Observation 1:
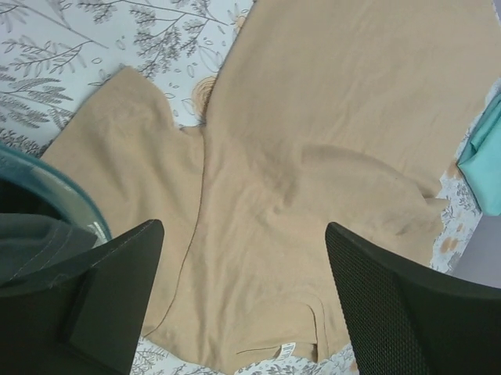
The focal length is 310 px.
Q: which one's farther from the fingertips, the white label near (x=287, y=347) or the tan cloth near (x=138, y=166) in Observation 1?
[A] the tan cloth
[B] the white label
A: B
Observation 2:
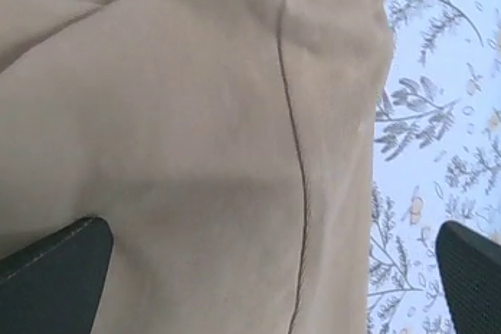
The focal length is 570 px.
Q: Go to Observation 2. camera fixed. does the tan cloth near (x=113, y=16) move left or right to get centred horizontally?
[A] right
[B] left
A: A
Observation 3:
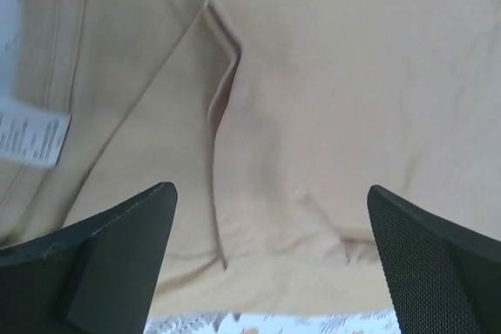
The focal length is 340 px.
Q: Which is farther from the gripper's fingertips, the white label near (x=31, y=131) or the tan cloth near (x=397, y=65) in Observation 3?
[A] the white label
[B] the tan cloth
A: B
